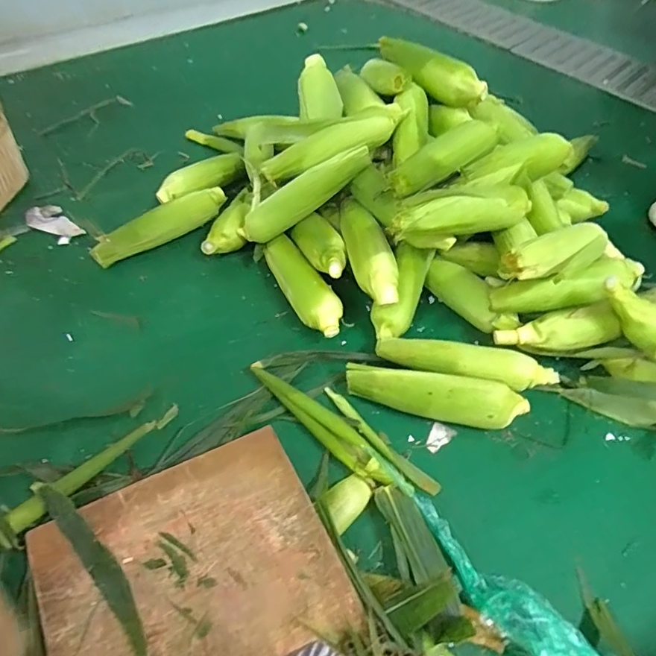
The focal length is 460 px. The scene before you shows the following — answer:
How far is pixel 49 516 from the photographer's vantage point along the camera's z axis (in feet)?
1.513

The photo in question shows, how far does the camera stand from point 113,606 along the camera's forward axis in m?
0.420

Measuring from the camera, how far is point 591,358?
24.77 inches

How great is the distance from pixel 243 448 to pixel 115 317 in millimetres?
297

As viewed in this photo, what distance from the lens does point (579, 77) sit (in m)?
1.306

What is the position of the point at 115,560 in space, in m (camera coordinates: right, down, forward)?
(-0.203, 0.222, 0.438)

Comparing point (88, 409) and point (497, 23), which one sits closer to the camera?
point (88, 409)

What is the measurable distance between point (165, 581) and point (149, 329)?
0.341 m

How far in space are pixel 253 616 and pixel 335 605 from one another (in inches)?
3.07

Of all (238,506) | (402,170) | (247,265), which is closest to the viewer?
(238,506)

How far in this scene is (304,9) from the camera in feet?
4.691

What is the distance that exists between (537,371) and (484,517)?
195 millimetres

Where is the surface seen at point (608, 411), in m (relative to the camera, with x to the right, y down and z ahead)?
(0.378, 0.112, 0.617)

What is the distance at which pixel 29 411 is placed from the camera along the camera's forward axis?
0.549 m

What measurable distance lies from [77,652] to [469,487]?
42.4 centimetres

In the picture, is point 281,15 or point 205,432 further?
point 281,15

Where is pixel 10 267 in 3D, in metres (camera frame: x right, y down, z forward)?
(-0.482, -0.091, 0.695)

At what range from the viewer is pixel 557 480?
0.556 metres

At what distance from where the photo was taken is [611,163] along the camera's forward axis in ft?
3.365

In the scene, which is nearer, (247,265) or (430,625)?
(430,625)

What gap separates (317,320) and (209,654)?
15.01 inches

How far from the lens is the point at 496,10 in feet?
5.044

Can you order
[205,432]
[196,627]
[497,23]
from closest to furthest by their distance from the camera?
[196,627] < [205,432] < [497,23]
